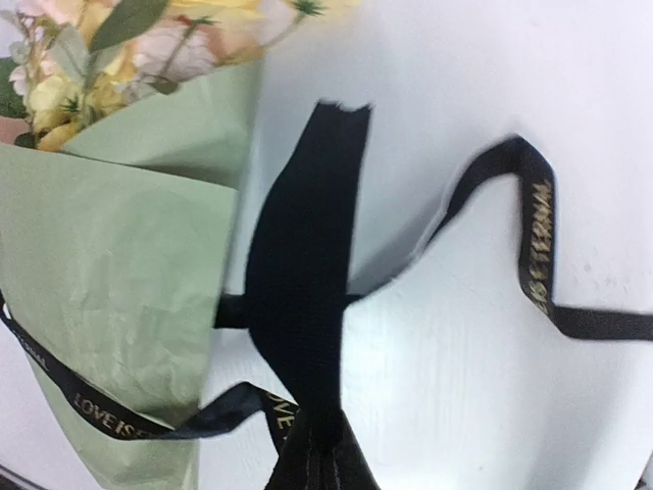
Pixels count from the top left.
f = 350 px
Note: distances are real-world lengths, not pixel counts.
[INFO] distance from point 374,169 to point 602,163: 171 millimeters
[INFO] distance from point 461,235 to point 40,238: 274 millimeters
[INFO] distance from point 34,113 to point 467,229: 317 millimeters
[INFO] sensor-to-point 34,113 distance: 187 millimeters
[INFO] larger camera distance point 602,163 or point 508,443: point 508,443
